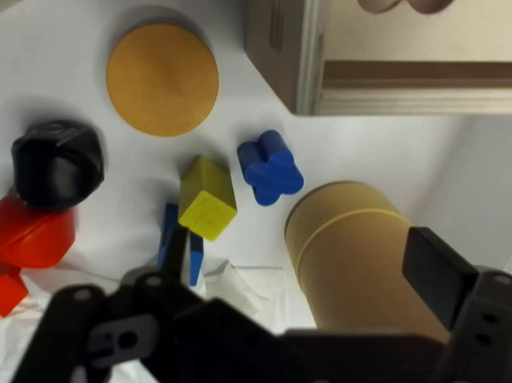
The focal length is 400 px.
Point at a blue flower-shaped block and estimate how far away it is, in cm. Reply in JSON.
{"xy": [271, 171], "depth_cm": 26.7}
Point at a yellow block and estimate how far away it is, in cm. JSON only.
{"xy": [208, 198], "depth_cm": 24.8}
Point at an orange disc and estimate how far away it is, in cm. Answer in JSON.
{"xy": [162, 80], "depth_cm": 25.0}
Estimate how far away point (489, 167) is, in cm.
29.1
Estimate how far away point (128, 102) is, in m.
0.25
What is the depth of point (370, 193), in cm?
30.3
